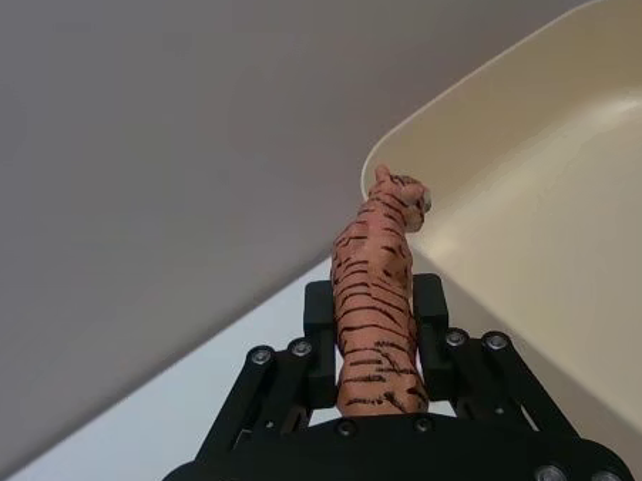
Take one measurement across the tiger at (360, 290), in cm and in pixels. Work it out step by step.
True size ≈ 2.2 cm
Edge pixels: (333, 290), (411, 291)
Apparent size = √((411 − 333)² + (291 − 290)²) = 78 px
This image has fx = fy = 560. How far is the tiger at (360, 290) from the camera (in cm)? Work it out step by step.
Distance = focal length × true size / apparent size = 560 × 2.2 / 78 = 15.8 cm
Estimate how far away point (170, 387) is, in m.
0.32
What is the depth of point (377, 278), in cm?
15.7
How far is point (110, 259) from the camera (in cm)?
28.6
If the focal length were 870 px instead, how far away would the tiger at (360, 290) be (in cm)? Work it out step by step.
Distance = focal length × true size / apparent size = 870 × 2.2 / 78 = 24.5 cm
